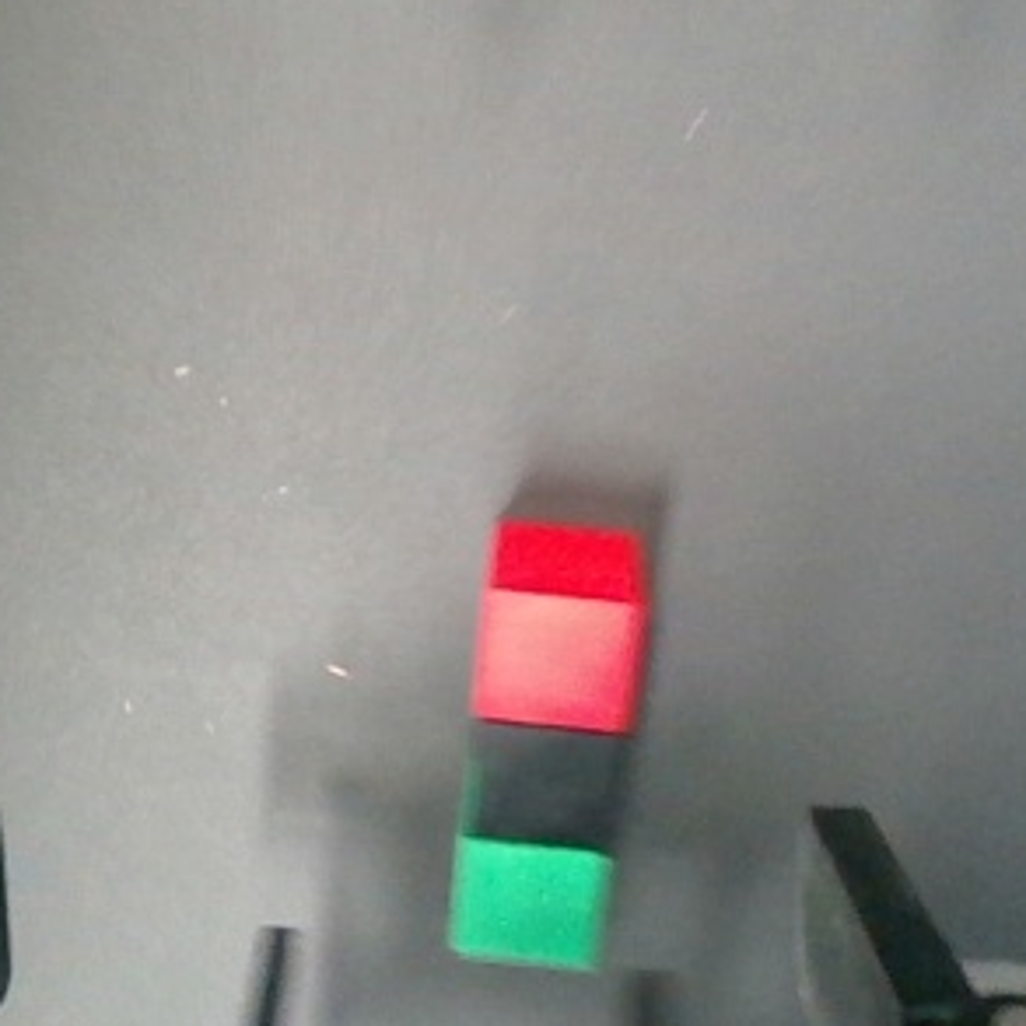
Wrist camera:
Input: Is the red cube at 569,586 down or up from the green cube at 530,901, going by the image?
[A] down
[B] up
Output: [B]
Input: I'm curious, is the red cube at 569,586 wider than 2 inches?
[A] No
[B] Yes
Output: [A]
Input: Compared with 2 inches, is the green cube at 530,901 wider?
[A] No
[B] Yes
Output: [A]
